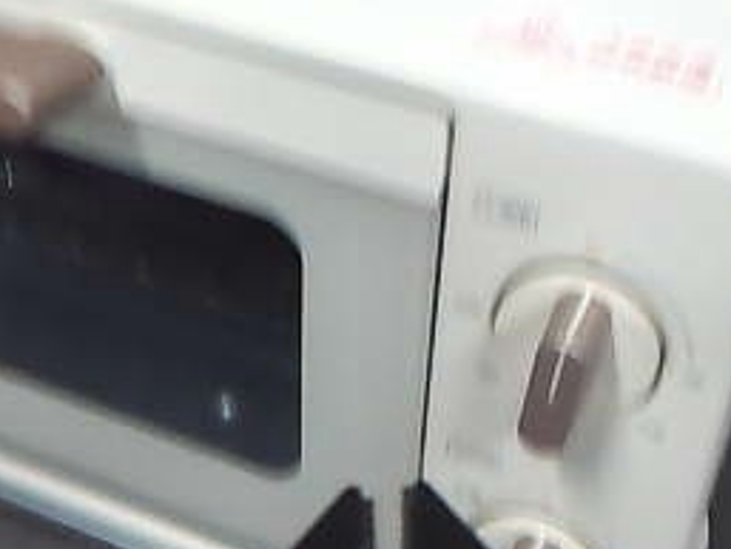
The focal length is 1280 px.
Can you estimate how far the surface at x=359, y=396 is from the surface at x=98, y=103?
[a] 19.7 cm [b] 42.0 cm [c] 9.2 cm
c
Can you estimate how far the surface at x=172, y=445 is from the surface at x=118, y=174?
[a] 5.3 cm [b] 8.8 cm
b
Can you estimate how far the surface at x=317, y=462 is from the surface at x=86, y=137?
[a] 5.0 cm [b] 7.1 cm [c] 10.2 cm
c
How far is the surface at x=118, y=174 from where the picture was taken?
[a] 14.6 cm [b] 30.6 cm
b
closer to camera: the surface at x=172, y=445 or the surface at x=359, y=396?
[a] the surface at x=359, y=396 [b] the surface at x=172, y=445
a
Which one's nearer, the surface at x=317, y=462 or the surface at x=180, y=83?
[a] the surface at x=180, y=83 [b] the surface at x=317, y=462
a
